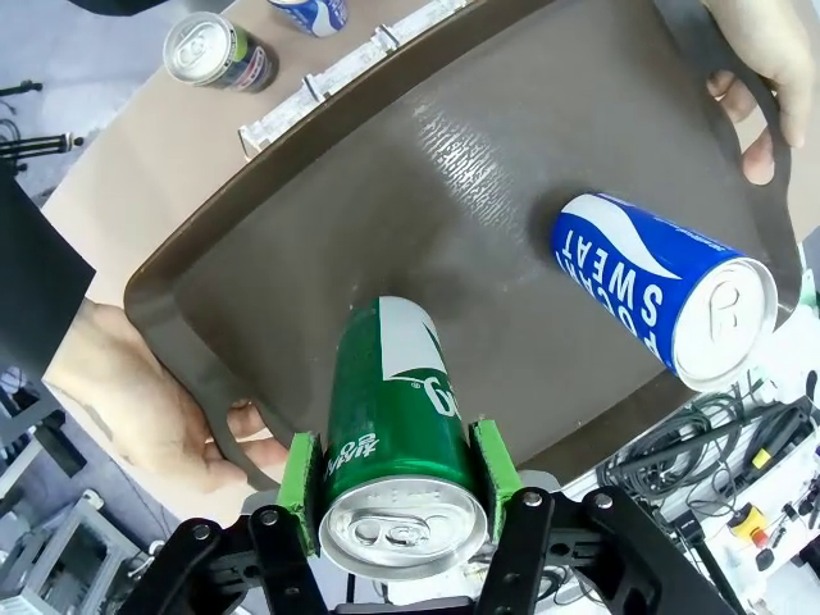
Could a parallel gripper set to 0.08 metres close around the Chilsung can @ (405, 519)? yes
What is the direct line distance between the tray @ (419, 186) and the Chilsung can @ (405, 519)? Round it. 0.15 metres
